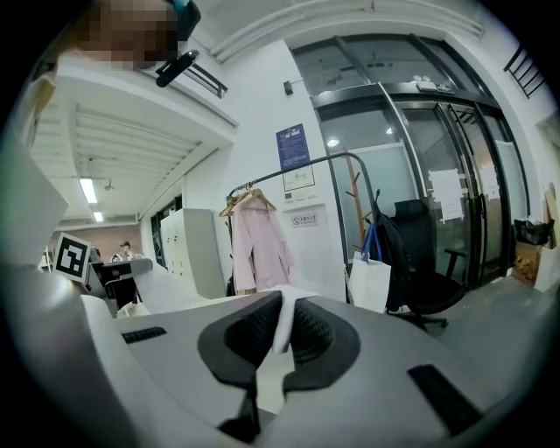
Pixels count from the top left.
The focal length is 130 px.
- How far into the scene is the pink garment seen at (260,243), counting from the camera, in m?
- 0.861 metres
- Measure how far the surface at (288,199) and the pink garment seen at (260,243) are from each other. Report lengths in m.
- 0.569 metres
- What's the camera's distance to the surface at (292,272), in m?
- 1.311 metres
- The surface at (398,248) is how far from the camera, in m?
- 0.489 metres
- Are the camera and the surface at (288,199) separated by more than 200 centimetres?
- no
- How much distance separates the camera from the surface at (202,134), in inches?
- 48.3 inches
